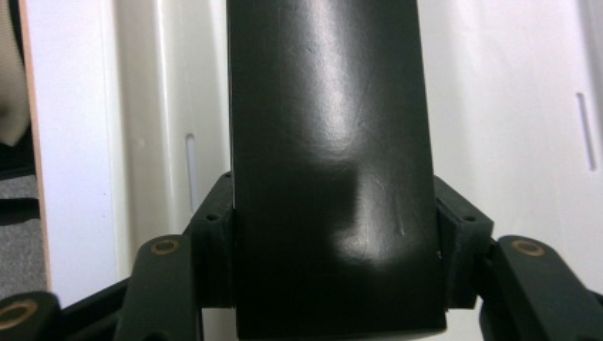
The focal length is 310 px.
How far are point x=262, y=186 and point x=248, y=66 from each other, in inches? 1.3 inches
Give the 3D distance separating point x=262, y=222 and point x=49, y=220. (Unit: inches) 4.7 inches
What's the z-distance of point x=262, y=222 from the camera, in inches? 3.1 inches
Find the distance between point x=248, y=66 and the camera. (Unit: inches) 3.2 inches
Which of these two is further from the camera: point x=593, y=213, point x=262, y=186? point x=593, y=213
